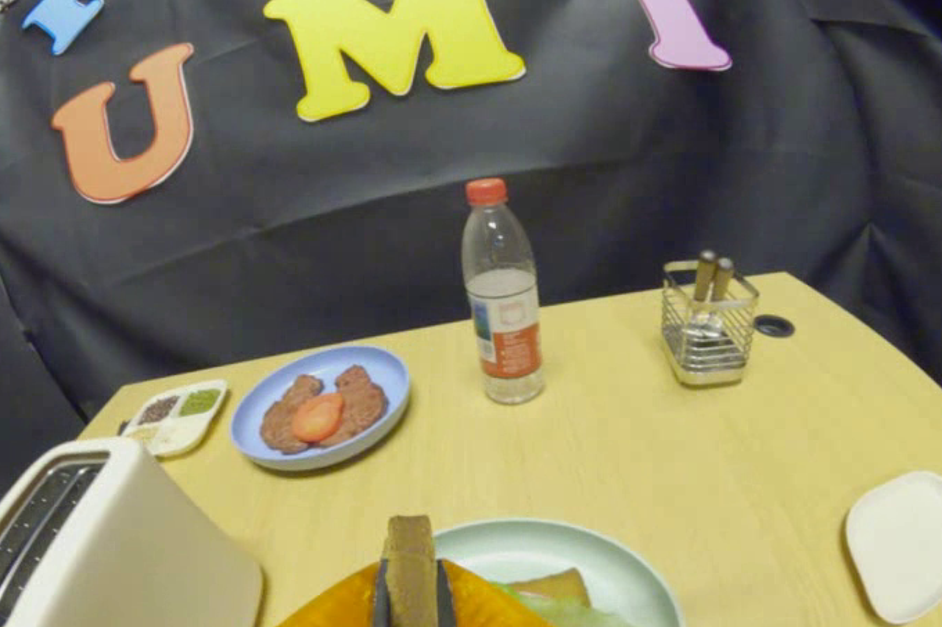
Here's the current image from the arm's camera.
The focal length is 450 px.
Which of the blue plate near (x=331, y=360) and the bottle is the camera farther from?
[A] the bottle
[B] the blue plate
B
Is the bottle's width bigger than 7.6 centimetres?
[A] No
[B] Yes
A
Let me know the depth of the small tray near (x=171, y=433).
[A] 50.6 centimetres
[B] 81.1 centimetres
A
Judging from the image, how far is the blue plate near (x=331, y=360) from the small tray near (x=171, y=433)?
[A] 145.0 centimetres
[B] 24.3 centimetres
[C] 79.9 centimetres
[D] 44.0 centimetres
B
